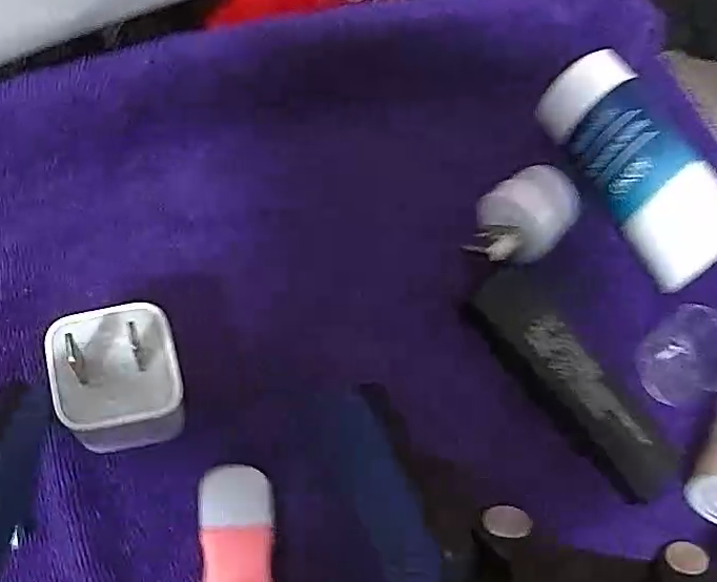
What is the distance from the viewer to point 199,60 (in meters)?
0.16

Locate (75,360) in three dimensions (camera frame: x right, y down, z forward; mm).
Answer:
(-58, 15, 125)

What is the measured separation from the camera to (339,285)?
6.96 inches

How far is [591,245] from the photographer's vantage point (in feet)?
0.66

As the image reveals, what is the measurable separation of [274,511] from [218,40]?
0.408 feet

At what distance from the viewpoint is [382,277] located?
0.18 m

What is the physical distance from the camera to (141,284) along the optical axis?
164 mm

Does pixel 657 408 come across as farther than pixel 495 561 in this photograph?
Yes

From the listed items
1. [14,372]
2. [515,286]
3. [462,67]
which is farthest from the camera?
[462,67]

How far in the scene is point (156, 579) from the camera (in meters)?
0.14

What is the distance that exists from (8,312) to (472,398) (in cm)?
12.6

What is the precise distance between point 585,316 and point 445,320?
47 mm

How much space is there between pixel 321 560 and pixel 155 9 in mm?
149

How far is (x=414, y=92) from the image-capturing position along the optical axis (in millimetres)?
199

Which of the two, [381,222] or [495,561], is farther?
[381,222]

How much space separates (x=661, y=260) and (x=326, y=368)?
107mm

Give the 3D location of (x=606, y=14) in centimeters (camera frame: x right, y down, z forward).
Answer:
(9.4, -9.3, 20.5)

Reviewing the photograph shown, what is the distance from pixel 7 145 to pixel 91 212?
3.0 cm

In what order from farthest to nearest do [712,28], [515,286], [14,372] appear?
1. [712,28]
2. [515,286]
3. [14,372]

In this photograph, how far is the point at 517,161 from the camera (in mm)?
208

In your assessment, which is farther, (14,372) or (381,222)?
(381,222)

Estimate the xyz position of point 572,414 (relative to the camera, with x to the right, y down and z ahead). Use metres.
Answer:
(0.059, 0.033, 0.166)

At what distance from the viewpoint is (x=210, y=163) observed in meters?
0.18
